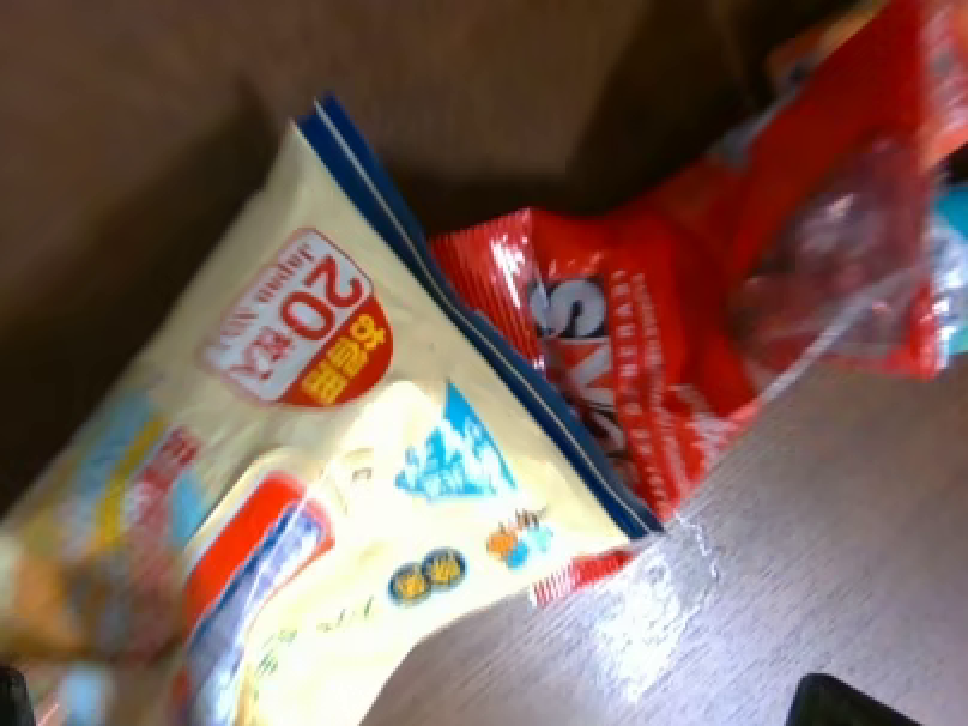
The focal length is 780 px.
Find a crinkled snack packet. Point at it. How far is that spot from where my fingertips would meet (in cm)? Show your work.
Where the fingertips would meet: pixel (403, 713), depth ≈ 9.5 cm
Crinkled snack packet: pixel (329, 478), depth ≈ 15.8 cm
Forward = object depth − fingertip depth = 15.8 − 9.5 = 6.3 cm
Right of the fingertips ≈ -1.5 cm
Down from the fingertips ≈ -2.5 cm
Distance = √(forward² + right² + down²) = √(6.3² + (-1.5)² + (-2.5)²) = 6.9 cm
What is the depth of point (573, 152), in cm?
22.3
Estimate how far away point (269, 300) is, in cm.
15.8
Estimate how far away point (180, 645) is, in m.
0.16
